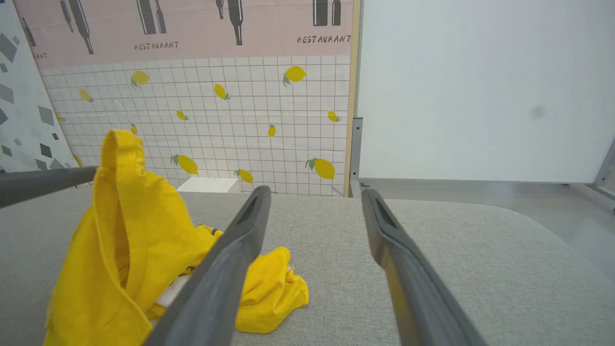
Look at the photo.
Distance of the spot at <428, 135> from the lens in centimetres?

The camera sees the spot at <428, 135> at a depth of 104.0 centimeters.

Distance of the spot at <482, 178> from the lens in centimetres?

The camera sees the spot at <482, 178> at a depth of 109.2 centimeters.

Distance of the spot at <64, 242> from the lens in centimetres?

The camera sees the spot at <64, 242> at a depth of 33.9 centimeters.

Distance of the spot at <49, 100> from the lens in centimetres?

The camera sees the spot at <49, 100> at a depth of 95.7 centimeters.

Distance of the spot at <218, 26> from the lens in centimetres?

The camera sees the spot at <218, 26> at a depth of 78.7 centimeters.

